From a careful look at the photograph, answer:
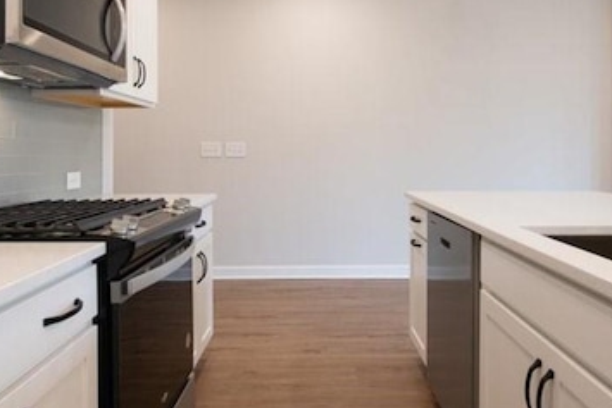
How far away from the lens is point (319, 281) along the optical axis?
166 inches

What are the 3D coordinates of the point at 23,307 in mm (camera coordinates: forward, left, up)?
(923, 524, -186)

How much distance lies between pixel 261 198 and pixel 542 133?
2.56 metres

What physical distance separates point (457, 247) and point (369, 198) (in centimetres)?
250

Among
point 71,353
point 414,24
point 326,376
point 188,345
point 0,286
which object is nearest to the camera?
point 0,286

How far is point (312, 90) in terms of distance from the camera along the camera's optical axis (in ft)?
13.6

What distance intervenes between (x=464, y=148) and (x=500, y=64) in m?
0.81

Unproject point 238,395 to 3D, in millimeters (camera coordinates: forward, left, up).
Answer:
(2332, 309, -864)

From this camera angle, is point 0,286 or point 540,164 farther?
point 540,164

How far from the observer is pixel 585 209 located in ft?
5.91

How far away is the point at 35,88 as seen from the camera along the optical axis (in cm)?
186

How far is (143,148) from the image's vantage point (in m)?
4.16

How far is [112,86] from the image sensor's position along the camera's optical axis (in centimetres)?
194

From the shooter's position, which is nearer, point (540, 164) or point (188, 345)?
point (188, 345)

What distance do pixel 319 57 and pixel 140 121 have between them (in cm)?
165

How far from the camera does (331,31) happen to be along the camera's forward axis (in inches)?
160

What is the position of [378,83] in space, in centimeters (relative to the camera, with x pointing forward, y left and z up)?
(414, -64, 108)

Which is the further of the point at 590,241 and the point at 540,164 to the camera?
the point at 540,164

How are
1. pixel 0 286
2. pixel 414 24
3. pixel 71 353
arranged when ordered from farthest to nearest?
pixel 414 24 → pixel 71 353 → pixel 0 286

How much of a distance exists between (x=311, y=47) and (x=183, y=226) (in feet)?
9.19

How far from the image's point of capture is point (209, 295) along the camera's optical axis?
102 inches

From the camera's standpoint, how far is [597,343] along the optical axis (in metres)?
0.94

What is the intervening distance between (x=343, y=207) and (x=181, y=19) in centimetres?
216
